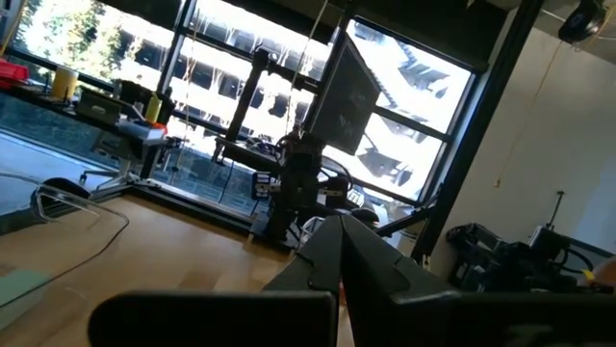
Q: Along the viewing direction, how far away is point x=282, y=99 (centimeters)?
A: 321.8 cm.
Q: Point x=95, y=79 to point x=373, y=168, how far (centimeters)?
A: 307.4 cm.
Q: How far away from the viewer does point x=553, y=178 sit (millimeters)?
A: 3253 mm.
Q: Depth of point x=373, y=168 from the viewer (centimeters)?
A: 347.6 cm.
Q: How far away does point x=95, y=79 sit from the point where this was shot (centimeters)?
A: 317.9 cm.
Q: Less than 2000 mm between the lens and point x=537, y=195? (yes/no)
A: No.
